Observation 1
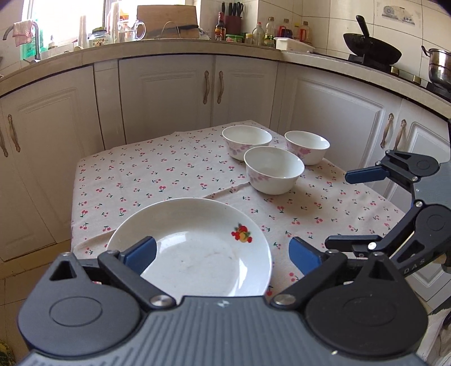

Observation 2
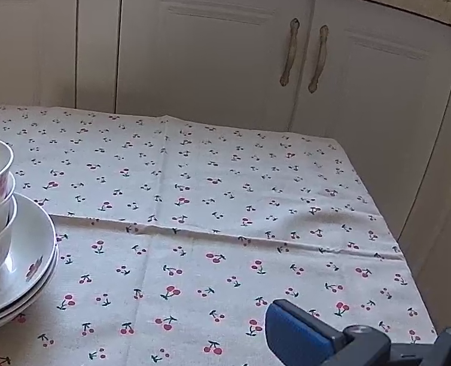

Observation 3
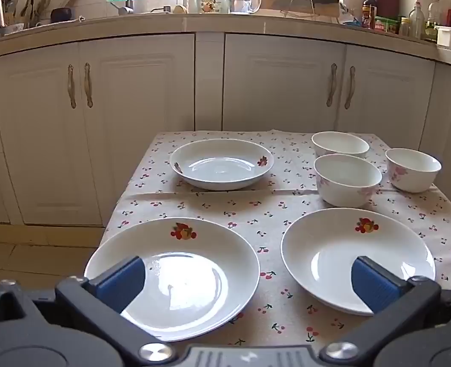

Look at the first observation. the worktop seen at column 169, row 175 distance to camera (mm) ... 404
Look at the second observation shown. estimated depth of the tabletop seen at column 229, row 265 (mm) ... 405
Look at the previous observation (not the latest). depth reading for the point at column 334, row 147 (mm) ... 687
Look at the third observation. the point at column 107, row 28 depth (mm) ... 787
